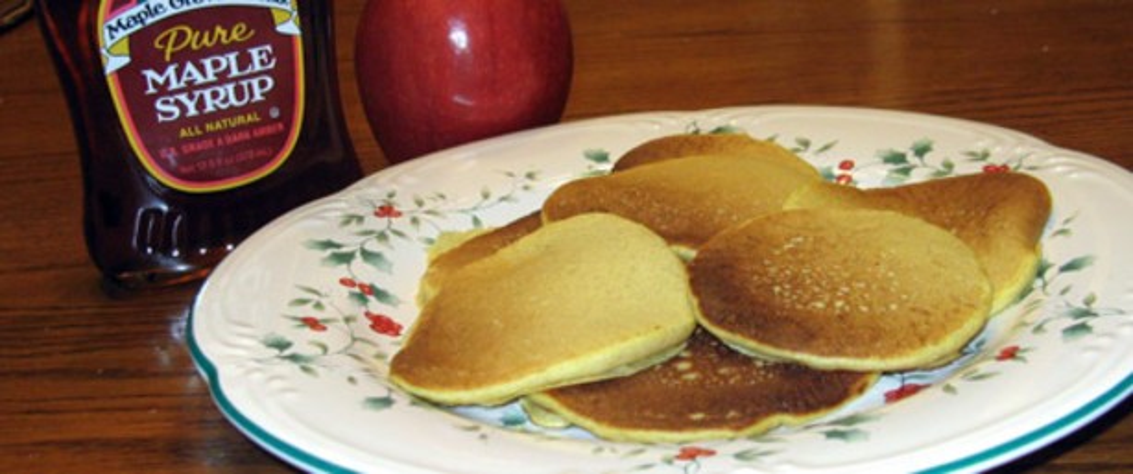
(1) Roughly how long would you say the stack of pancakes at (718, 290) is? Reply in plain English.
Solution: I'd say 19.7 centimetres.
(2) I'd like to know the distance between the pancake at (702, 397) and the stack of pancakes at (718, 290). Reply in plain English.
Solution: Approximately 4.1 centimetres.
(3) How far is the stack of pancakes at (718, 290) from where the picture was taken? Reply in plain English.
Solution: I'd estimate 72.5 centimetres.
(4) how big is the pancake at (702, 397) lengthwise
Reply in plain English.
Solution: I'd guess 10.2 centimetres.
